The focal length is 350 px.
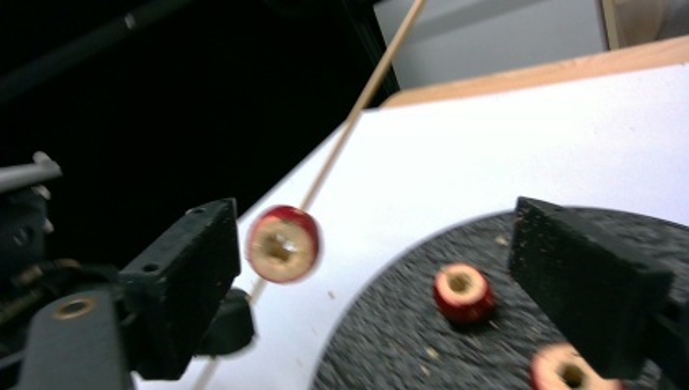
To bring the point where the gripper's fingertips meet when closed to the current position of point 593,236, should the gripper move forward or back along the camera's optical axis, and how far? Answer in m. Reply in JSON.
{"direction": "back", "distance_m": 0.045}

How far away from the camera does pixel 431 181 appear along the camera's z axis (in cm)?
33.1

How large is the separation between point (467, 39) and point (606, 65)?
131.2 cm

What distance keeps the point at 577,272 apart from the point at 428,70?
1.813 meters

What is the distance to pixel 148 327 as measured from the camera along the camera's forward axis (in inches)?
2.58

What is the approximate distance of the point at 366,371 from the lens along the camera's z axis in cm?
19.1

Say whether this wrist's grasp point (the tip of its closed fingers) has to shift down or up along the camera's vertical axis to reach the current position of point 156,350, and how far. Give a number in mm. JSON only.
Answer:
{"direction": "down", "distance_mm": 23}

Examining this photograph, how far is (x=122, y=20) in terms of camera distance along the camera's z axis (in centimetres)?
105.0

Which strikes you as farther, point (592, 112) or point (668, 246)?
point (592, 112)

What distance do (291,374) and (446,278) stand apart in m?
0.125

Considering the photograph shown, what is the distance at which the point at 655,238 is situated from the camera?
16.2cm

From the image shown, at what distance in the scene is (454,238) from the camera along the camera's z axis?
8.93 inches

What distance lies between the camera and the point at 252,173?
4.552ft

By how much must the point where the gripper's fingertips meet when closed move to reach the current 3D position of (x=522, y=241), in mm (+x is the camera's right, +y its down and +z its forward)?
(35, 5, -25)

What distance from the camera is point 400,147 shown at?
0.423 meters

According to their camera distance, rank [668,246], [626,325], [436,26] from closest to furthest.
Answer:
[626,325], [668,246], [436,26]

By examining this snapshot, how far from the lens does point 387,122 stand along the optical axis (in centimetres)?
51.0

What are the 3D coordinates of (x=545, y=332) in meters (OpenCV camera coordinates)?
(0.095, 0.065, 0.165)

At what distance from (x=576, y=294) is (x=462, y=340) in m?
0.126

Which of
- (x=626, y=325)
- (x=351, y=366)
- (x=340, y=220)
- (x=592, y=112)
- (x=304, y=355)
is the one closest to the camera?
(x=626, y=325)

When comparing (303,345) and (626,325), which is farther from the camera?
(303,345)

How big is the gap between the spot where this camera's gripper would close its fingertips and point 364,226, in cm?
21.9

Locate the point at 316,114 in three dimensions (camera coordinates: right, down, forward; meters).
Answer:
(-0.121, -0.349, 1.542)

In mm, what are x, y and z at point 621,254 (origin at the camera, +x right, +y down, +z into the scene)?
(49, 10, 61)

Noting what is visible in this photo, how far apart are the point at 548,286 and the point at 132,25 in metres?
1.304

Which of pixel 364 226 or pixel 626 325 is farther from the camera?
pixel 364 226

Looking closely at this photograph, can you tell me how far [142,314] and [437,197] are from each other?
10.59 inches
